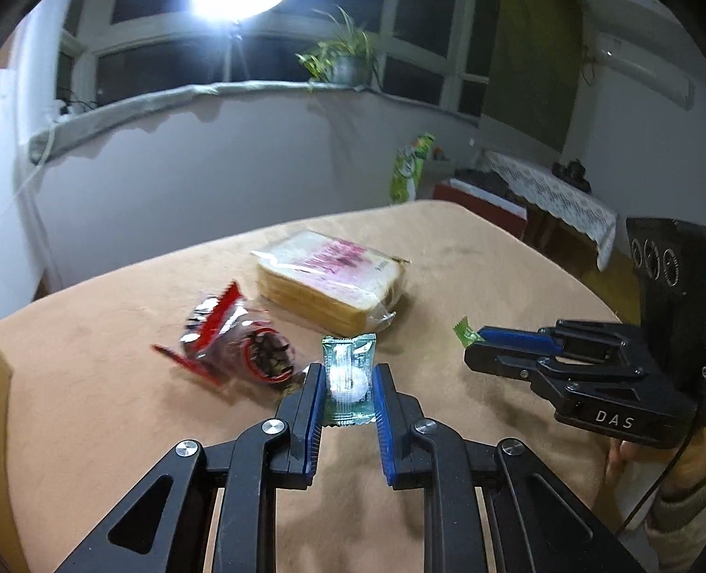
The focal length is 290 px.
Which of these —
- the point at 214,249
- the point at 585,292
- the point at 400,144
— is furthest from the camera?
the point at 400,144

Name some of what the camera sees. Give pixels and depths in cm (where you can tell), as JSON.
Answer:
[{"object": "green carton", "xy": [407, 168], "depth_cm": 90.7}, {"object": "lace-covered side table", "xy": [551, 193]}, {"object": "teal candy packet", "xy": [348, 381], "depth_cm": 11.7}]

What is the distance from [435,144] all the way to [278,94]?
2.067ft

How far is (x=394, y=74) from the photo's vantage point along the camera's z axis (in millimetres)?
1474

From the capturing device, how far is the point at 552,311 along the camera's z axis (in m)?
0.270

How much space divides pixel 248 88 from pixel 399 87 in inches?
57.18

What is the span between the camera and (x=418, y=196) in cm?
93.4

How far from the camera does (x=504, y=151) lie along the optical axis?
119.8 cm

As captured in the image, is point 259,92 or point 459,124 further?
point 459,124

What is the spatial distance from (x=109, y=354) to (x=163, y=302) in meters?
0.069

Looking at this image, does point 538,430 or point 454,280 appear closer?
point 538,430

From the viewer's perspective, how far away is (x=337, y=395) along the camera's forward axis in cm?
11.3

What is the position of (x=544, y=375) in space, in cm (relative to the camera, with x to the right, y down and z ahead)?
(9.6, 4.4, 11.5)

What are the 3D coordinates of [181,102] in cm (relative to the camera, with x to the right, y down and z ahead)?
(-37.3, -41.1, 45.0)

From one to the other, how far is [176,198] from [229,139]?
0.619ft

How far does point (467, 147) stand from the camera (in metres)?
1.095

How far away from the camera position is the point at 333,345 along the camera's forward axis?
13.2cm

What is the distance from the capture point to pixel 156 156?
483 mm
